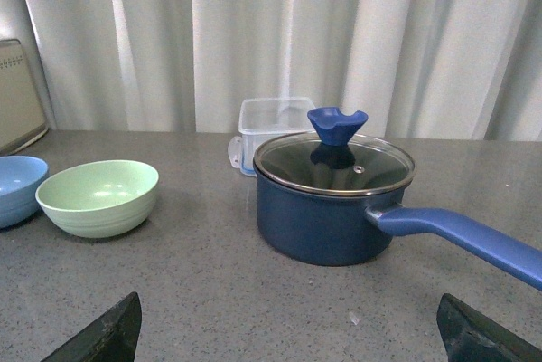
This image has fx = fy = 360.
<question>In which direction and by how much should the end effector translate sideways to align with the green bowl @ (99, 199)?
a: right by 21.4 cm b: left by 21.4 cm</question>
<answer>b</answer>
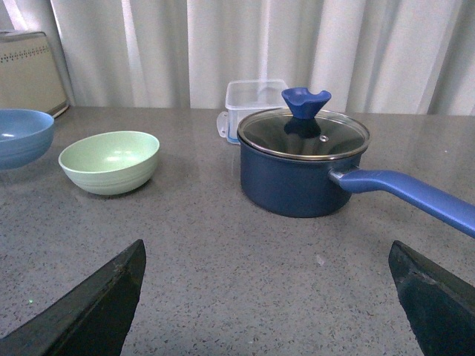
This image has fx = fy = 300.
<question>In which direction and by how much should the end effector translate sideways to align with the blue bowl @ (28, 141)?
a: left by 30.0 cm b: right by 30.0 cm</question>
<answer>a</answer>
